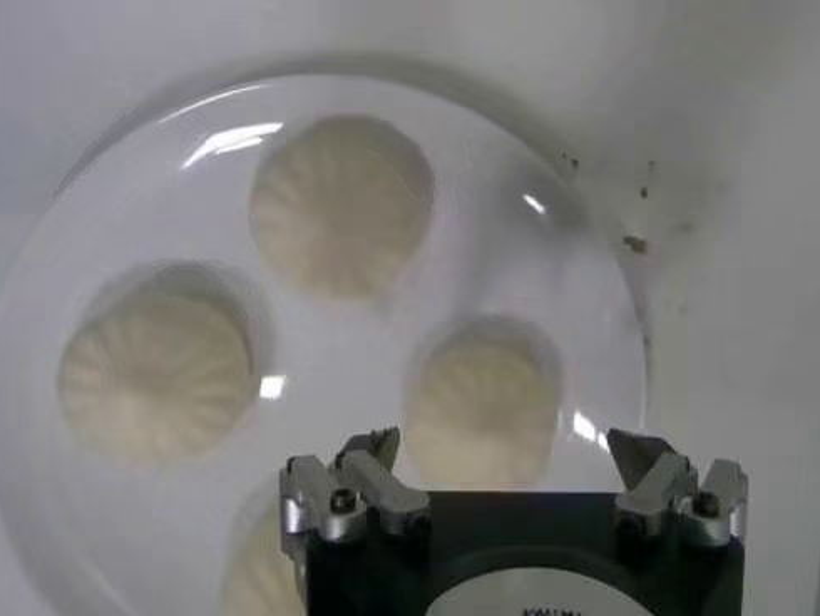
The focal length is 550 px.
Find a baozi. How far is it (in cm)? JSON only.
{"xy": [481, 402], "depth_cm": 30.2}
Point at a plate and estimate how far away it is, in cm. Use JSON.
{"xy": [39, 302], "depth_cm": 24.6}
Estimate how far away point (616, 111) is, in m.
0.31
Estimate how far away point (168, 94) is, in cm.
27.2
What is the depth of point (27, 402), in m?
0.25
